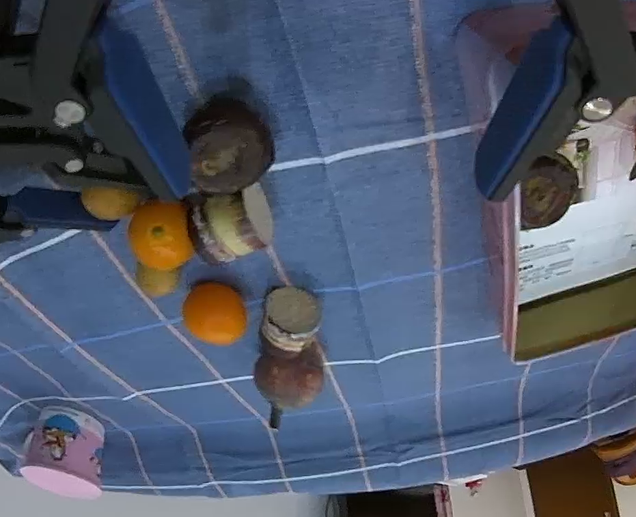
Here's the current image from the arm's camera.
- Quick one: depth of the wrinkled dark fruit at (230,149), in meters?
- Close to 0.153 metres.
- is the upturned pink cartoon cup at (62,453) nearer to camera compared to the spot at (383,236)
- No
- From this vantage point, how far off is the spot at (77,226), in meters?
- Looks like 0.172 metres.
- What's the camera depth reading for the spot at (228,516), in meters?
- Roughly 1.188 metres.
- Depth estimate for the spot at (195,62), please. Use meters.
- 0.145 metres, roughly.
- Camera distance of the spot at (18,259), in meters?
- That's 0.213 metres.
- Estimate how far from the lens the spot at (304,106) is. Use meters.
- About 0.161 metres from the camera.
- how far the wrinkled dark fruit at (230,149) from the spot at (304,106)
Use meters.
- Roughly 0.035 metres.
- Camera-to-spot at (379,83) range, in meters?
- Estimated at 0.154 metres.
